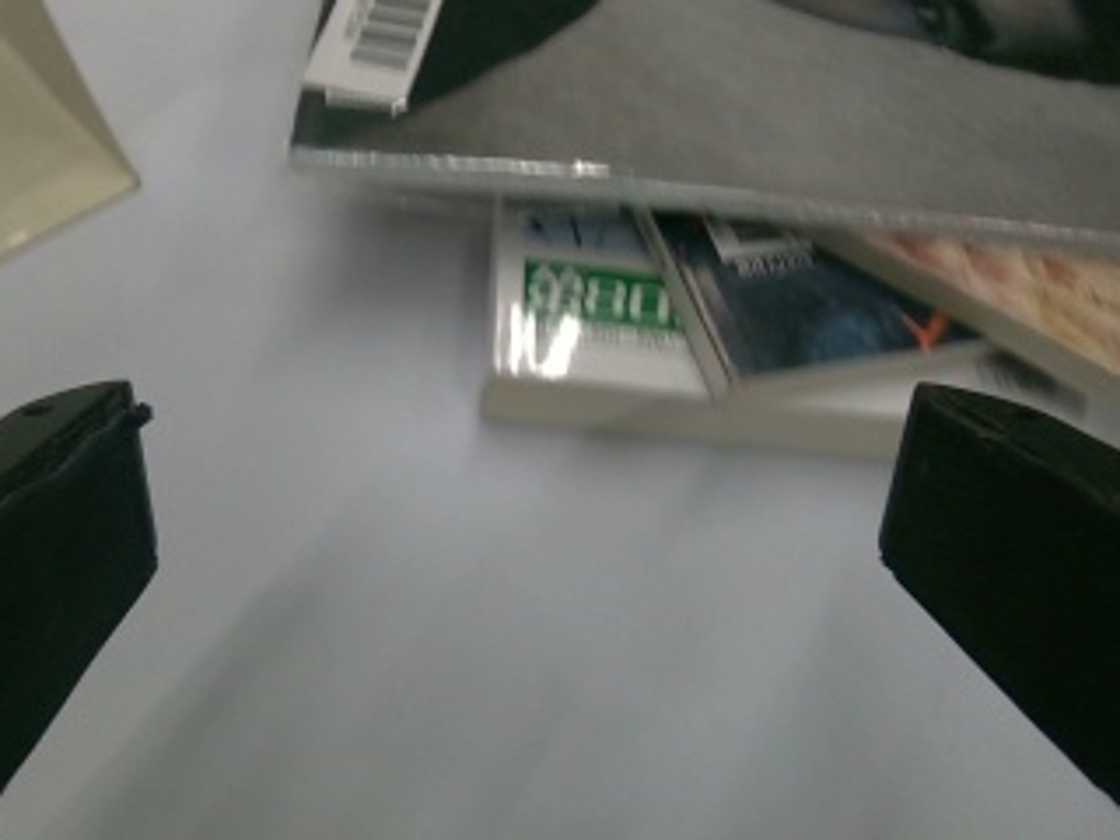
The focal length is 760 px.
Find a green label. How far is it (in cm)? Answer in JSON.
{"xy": [607, 295], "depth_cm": 14.4}
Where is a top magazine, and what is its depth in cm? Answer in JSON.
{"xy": [978, 117], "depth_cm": 15.2}
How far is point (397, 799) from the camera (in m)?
0.116
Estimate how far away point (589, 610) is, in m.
0.132
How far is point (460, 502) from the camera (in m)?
0.140
